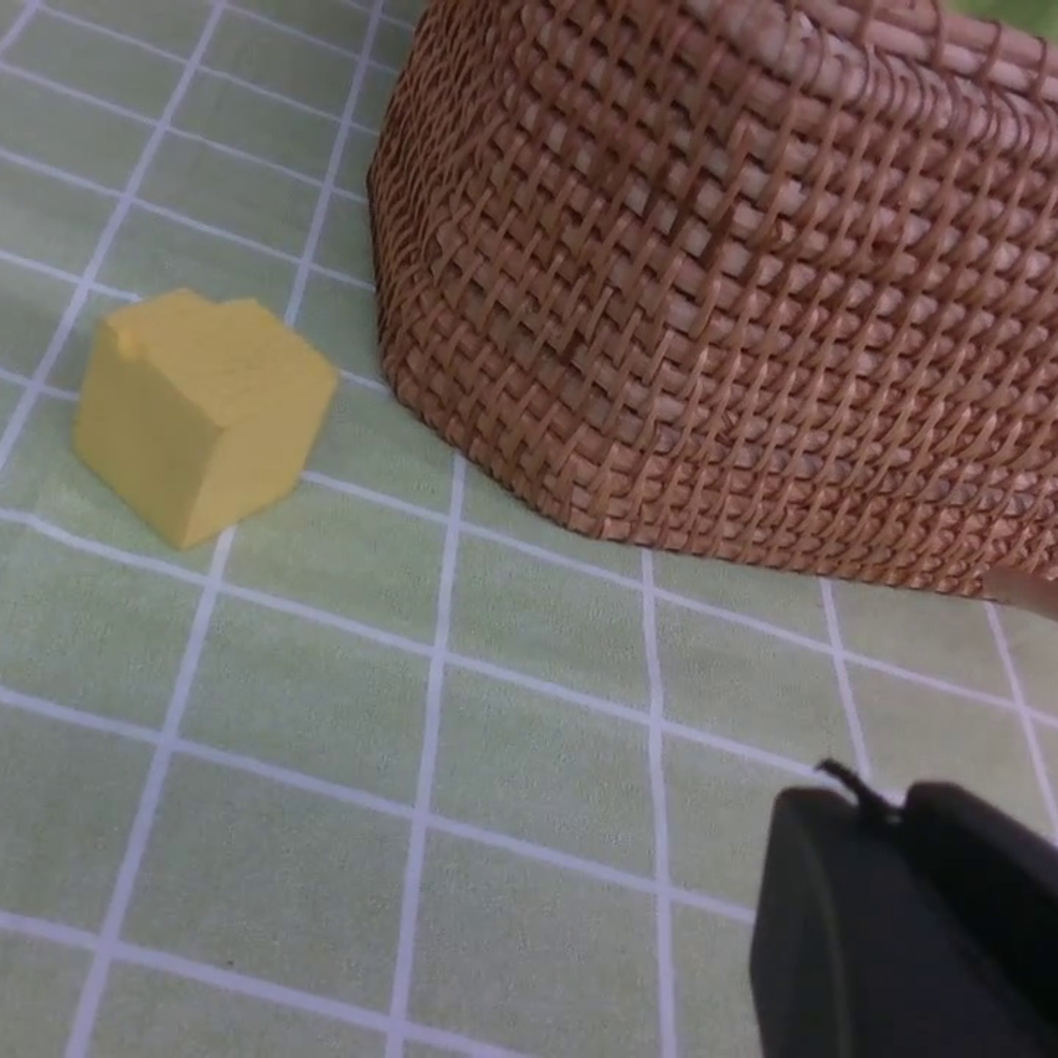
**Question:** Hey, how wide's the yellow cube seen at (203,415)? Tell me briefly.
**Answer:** Probably around 54 mm.

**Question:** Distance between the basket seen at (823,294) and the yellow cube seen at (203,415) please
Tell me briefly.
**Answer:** Best guess: 124 mm.

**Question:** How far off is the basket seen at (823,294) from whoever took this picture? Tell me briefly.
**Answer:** 262 mm.

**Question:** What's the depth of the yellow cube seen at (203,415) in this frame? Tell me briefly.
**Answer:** Looks like 245 mm.

